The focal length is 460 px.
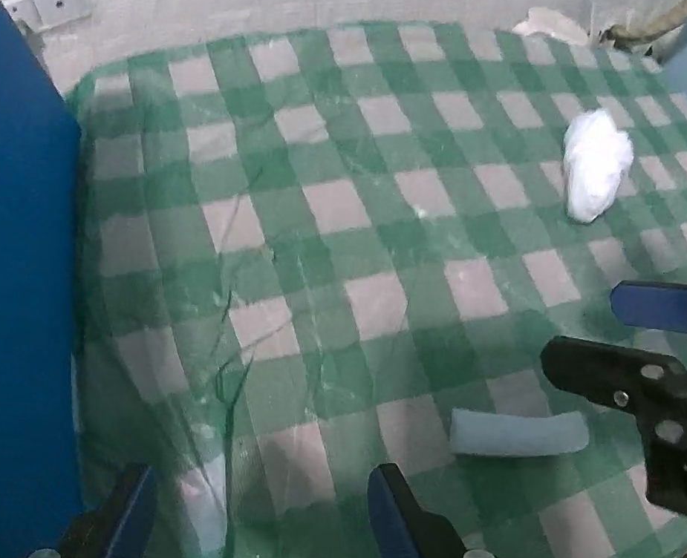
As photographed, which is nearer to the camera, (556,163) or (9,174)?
(9,174)

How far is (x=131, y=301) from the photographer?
196 mm

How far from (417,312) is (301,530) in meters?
0.12

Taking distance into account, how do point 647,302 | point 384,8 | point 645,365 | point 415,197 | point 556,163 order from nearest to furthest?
1. point 645,365
2. point 647,302
3. point 415,197
4. point 556,163
5. point 384,8

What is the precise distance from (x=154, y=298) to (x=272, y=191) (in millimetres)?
92

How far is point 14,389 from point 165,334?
0.08m

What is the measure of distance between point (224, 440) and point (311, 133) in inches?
7.56

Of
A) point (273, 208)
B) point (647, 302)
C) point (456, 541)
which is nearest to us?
point (456, 541)

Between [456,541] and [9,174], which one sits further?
[9,174]

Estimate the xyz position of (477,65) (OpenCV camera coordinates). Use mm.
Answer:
(114, -175, 333)

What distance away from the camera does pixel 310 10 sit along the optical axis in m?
0.71

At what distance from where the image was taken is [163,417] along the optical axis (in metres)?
0.17

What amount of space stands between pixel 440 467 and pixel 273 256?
0.13 metres

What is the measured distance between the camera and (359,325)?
0.720 feet

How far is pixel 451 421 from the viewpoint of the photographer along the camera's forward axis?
0.635 ft

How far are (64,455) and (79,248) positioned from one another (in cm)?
10.9

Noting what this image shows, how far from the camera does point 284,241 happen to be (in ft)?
0.78

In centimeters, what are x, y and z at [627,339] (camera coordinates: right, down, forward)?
(17.4, 2.8, 23.6)

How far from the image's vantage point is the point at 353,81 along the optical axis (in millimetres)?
305

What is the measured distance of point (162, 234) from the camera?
221 millimetres

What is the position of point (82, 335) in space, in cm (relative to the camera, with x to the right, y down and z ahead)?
(-11.7, 2.3, 17.9)

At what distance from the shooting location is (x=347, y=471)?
0.18m

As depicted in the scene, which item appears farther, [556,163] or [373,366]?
[556,163]
